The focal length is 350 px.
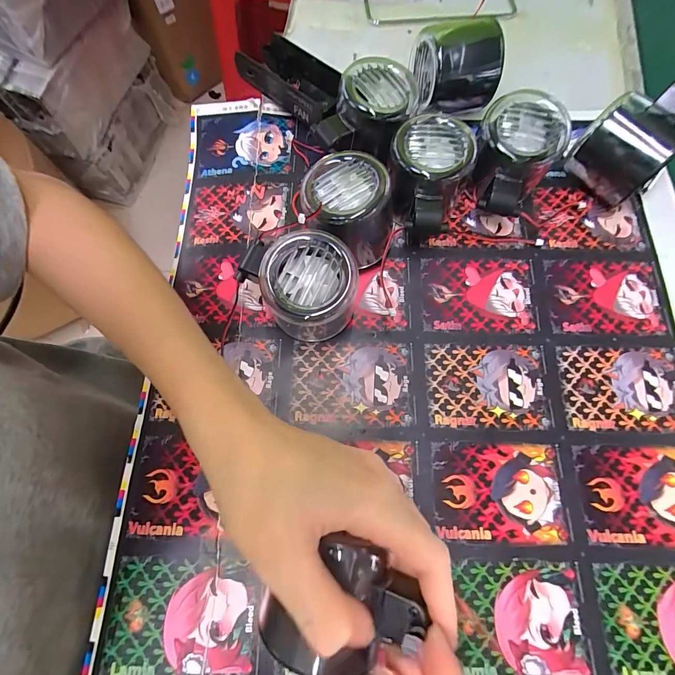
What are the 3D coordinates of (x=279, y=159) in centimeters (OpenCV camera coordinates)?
(-4.9, -14.9, 29.2)

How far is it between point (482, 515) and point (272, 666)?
14.4 cm

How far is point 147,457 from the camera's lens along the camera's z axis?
0.719 ft

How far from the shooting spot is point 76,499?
196 mm

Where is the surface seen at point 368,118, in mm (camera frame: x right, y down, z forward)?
(22, -151, 239)

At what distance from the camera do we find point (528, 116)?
229mm

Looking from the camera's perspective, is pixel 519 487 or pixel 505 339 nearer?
pixel 519 487

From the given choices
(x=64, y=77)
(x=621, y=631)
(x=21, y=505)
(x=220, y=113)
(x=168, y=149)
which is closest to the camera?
(x=21, y=505)

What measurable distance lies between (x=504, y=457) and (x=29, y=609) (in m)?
0.261

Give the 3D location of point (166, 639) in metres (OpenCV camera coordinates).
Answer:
(-0.093, 0.163, 0.188)

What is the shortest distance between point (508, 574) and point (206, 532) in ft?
0.586

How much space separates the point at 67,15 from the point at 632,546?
1.474m

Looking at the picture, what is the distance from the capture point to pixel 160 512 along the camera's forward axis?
8.16 inches

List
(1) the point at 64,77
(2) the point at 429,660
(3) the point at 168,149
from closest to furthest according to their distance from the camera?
(2) the point at 429,660 < (1) the point at 64,77 < (3) the point at 168,149

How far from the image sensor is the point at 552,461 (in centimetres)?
22.3

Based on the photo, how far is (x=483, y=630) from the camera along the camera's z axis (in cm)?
19.5

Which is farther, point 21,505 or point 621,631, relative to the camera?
point 621,631

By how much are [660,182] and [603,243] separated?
6.6 centimetres

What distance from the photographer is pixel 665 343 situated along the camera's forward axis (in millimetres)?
242

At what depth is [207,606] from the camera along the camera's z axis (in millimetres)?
194

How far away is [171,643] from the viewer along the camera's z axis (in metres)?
0.188

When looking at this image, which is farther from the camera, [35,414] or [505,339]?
[505,339]

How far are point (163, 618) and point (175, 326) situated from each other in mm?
161
